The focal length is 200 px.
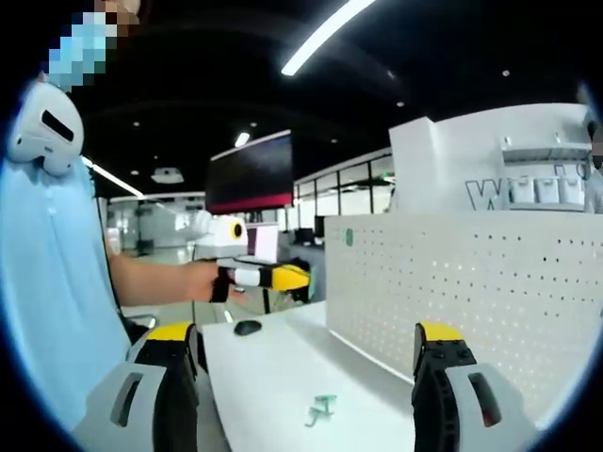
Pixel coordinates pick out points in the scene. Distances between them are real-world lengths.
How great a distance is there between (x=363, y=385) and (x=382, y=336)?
0.413 ft

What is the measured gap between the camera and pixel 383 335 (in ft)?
1.29

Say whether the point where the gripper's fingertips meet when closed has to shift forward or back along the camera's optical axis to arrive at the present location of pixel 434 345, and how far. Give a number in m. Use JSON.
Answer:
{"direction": "back", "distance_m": 0.061}

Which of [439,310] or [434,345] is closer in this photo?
[434,345]

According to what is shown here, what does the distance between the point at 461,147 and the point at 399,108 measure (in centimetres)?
101.2

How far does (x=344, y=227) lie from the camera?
0.51m

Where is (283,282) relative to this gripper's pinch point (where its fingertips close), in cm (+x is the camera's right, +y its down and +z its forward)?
(-4.0, 0.8, 12.3)

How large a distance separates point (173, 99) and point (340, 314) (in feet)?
9.11

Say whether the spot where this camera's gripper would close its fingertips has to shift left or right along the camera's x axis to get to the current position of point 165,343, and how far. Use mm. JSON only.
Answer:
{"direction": "left", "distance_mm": 80}

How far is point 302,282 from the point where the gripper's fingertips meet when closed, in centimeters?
12.6

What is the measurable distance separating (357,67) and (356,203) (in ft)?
10.54

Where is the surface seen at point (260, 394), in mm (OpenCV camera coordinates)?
(-95, 343, 314)

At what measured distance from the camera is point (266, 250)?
979 millimetres

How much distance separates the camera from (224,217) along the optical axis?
0.28 meters

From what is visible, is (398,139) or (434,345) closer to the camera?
(434,345)

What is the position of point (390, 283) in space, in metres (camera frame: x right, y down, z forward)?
(0.179, 0.107, 0.383)

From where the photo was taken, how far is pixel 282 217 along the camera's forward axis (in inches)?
229.35

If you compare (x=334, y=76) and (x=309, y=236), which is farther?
(x=309, y=236)

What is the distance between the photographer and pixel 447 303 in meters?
0.27

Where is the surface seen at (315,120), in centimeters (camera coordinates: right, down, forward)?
(15.0, -171.5, 268.7)

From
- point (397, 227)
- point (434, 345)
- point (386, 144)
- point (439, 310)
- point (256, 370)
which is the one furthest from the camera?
point (386, 144)

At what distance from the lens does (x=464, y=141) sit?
1833 mm

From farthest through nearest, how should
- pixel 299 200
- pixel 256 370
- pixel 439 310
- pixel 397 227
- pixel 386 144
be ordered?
pixel 299 200 > pixel 386 144 > pixel 256 370 > pixel 397 227 > pixel 439 310

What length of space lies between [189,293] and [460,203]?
2.90m

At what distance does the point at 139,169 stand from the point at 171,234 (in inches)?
76.97

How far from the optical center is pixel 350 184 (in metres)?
4.55

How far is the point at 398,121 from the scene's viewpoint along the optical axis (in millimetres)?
2461
